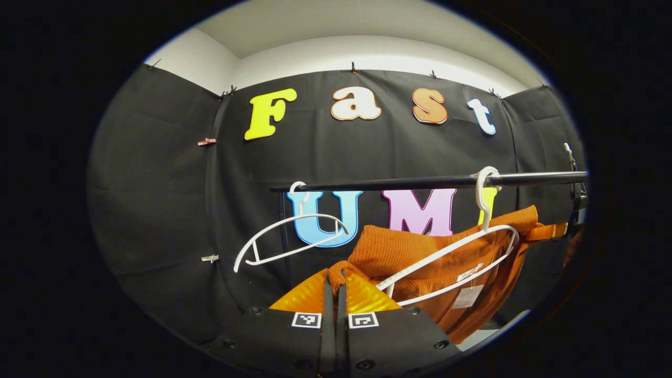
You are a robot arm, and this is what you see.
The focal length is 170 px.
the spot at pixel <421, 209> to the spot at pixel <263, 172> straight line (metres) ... 0.75
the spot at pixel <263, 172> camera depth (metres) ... 0.75
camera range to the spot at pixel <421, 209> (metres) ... 0.66
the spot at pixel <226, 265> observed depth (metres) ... 0.74
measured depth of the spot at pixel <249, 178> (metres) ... 0.75
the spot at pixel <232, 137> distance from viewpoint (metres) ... 0.75
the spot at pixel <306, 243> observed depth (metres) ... 0.74
